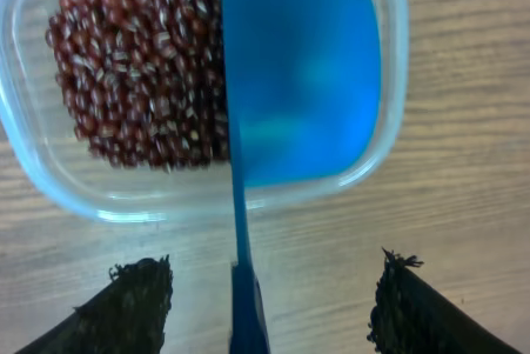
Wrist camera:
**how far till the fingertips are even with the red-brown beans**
Approximately 8.9 centimeters.

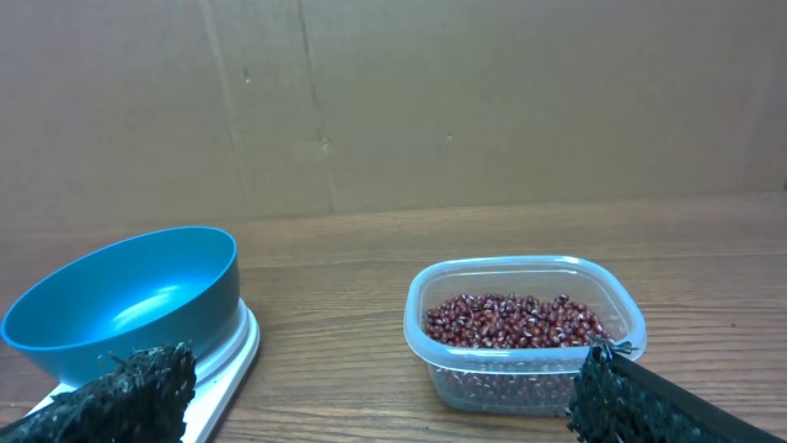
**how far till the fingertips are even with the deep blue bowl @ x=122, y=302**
Approximately 23.7 centimeters.

